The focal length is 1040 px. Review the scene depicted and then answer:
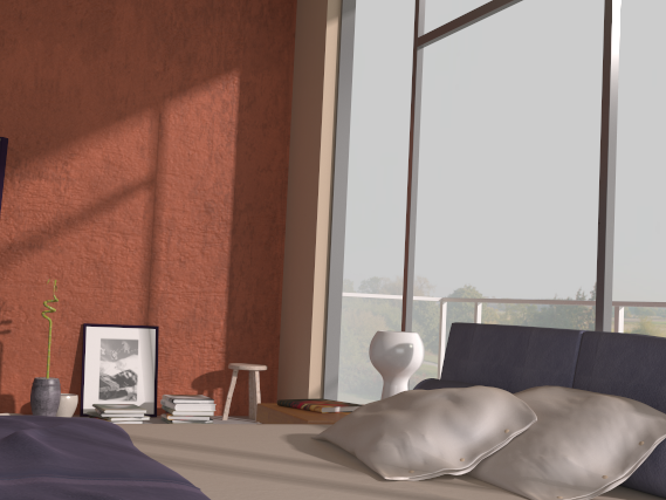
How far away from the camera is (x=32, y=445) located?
2528 mm

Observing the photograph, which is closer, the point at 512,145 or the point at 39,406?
the point at 39,406

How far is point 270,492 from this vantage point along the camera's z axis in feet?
7.70

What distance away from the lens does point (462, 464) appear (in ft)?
8.74

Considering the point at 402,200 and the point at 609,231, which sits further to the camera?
the point at 402,200

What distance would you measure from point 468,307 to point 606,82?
1937cm

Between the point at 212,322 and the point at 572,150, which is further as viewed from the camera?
the point at 572,150

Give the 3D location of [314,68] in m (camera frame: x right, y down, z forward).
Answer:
(-0.12, -1.14, 6.49)

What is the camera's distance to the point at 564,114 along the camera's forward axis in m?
22.6

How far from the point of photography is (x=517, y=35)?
75.7 feet

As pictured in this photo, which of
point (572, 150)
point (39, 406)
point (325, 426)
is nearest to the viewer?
point (325, 426)

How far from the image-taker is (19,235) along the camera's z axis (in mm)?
6176

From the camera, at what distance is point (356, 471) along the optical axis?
272 cm

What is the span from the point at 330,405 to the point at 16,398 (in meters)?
2.66

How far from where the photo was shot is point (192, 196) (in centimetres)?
658

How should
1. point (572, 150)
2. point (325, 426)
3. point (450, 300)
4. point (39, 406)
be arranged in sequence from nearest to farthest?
point (325, 426), point (39, 406), point (450, 300), point (572, 150)

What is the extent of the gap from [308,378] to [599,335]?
3.31 meters

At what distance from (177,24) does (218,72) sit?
395 mm

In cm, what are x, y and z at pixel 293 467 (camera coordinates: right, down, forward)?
(-10, 57, 272)

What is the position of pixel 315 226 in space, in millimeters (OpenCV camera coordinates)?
(-106, -142, 6282)

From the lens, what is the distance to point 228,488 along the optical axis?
2.37 m

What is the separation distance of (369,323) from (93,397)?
17607 mm

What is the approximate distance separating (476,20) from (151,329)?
2.85 m
